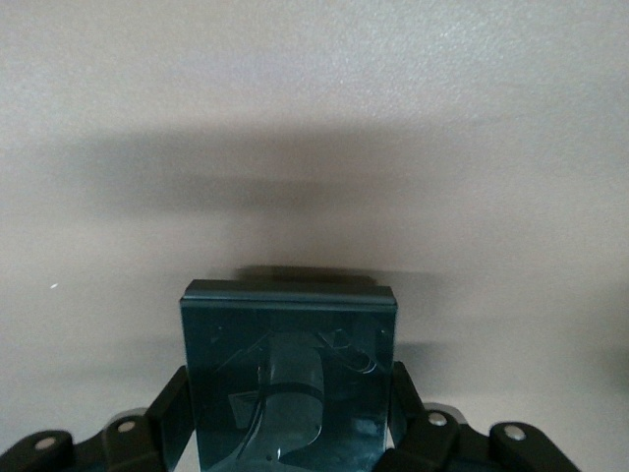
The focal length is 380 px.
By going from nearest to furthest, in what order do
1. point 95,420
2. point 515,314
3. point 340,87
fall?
1. point 340,87
2. point 515,314
3. point 95,420

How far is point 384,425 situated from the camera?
0.440 ft

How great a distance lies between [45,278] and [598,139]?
8.43 inches

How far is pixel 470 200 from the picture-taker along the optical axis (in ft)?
0.442

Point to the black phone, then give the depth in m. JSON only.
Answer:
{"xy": [290, 374], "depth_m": 0.130}

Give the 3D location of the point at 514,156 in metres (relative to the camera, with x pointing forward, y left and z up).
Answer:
(0.129, -0.067, 0.028)

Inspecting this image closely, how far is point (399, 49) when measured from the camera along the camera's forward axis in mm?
121

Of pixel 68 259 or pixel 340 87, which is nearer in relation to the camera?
pixel 340 87

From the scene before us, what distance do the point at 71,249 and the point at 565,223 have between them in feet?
0.618

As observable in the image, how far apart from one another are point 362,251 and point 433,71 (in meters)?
0.066

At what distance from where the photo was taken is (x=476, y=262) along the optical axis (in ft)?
0.465

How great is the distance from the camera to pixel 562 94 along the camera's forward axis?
12.2 cm

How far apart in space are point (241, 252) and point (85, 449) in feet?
0.251

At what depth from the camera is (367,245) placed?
14.3 cm

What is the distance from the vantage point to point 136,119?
0.133 metres

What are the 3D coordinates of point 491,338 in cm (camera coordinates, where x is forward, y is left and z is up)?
(15.2, -7.0, -4.1)

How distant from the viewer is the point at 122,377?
0.170 meters

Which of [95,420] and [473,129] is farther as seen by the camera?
[95,420]
